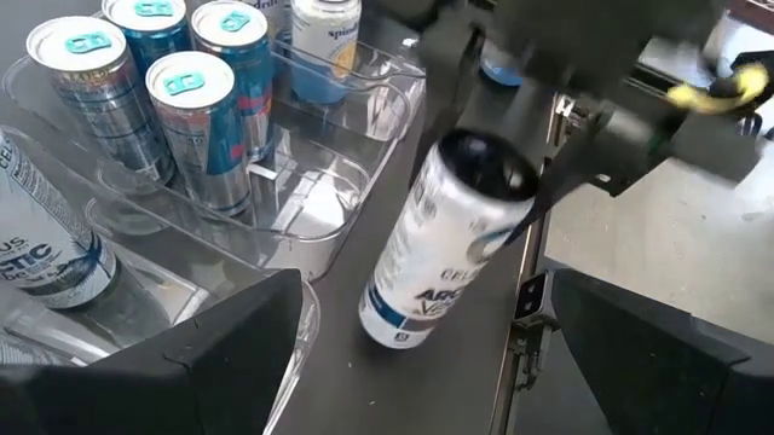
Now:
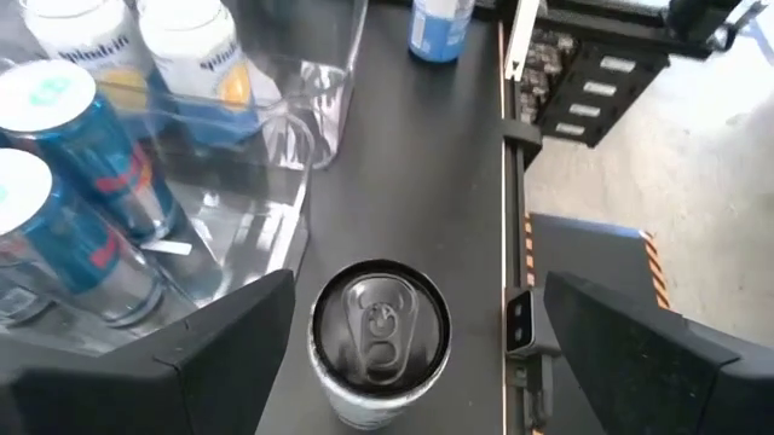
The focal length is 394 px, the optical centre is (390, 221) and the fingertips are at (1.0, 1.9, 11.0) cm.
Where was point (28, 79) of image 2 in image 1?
[220, 8]
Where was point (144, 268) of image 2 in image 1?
[246, 178]
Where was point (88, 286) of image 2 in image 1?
[215, 172]
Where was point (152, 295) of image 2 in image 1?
[243, 202]
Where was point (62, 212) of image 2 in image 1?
[229, 108]
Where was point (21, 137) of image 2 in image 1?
[209, 47]
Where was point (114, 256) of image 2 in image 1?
[239, 157]
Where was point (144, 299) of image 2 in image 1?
[239, 201]
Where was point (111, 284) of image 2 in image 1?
[229, 178]
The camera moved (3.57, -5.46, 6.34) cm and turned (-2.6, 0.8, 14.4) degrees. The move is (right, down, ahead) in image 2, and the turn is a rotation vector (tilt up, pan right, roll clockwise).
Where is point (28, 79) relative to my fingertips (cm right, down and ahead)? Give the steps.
In image 1: (220, 8)
Lens distortion: small
With the camera's turn undone = (220, 8) rotated by (2.6, -0.8, -14.4) degrees = (158, 35)
Shift in x = 158 - 28 = 130 px
Pixels from centre = 158 - 390 = -232 px
Depth = (focal length * move right - pixels from centre * move ahead) / shift = (394 * 3.57 - (-232) * 6.34) / 130 = (1406.58 - (-1470.88)) / 130 = 2877.46 / 130 = 22.1 cm
Right of the camera: about -20.5 cm
Down from the camera: about -8.2 cm
Offset = (right, down, depth) - fingertips = (-20.5, -8.2, 22.1) - (1.0, 1.9, 11.0) = (-21.5, -10.1, 11.1) cm
If I closed now, would that point be between the fingertips? no
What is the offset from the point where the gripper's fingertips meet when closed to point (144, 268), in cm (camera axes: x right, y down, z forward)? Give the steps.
In image 1: (246, 178)
Lens distortion: small
With the camera's turn undone = (246, 178) rotated by (2.6, -0.8, -14.4) degrees = (231, 198)
Shift in x = 231 - 144 = 87 px
Pixels from centre = 231 - 390 = -159 px
Depth = (focal length * move right - pixels from centre * move ahead) / shift = (394 * 3.57 - (-159) * 6.34) / 87 = (1406.58 - (-1008.06)) / 87 = 2414.64 / 87 = 27.8 cm
Right of the camera: about -17.5 cm
Down from the camera: about 3.4 cm
Offset = (right, down, depth) - fingertips = (-17.5, 3.4, 27.8) - (1.0, 1.9, 11.0) = (-18.5, 1.5, 16.8) cm
If I closed now, would that point be between the fingertips? no
